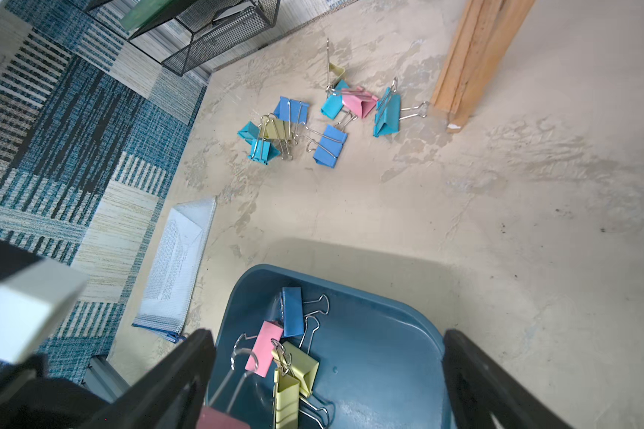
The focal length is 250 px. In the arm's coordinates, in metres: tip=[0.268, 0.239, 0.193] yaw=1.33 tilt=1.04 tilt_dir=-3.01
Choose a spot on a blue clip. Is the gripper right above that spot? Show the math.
Blue clip: at (292, 314)
Spot straight below the gripper: (430, 343)
Offset right in the image ≈ -0.150 m
Offset up in the image ≈ 0.026 m
Image right, in the arm's axes = (cos(yaw), sin(yaw)) = (cos(1.33), sin(1.33)) = (0.238, 0.971)
Image up, in the arm's axes = (-sin(yaw), cos(yaw)) = (-0.971, 0.238)
Move = offset right * image right + offset up * image up = -0.150 * (0.238, 0.971) + 0.026 * (-0.971, 0.238) = (-0.061, -0.139) m
New position = tip + move = (0.268, 0.239) + (-0.061, -0.139) = (0.207, 0.100) m
Length of the move = sqrt((-0.061)^2 + (-0.139)^2) = 0.152 m
Lined up (within 0.02 m)? 0.152 >= 0.02, so no
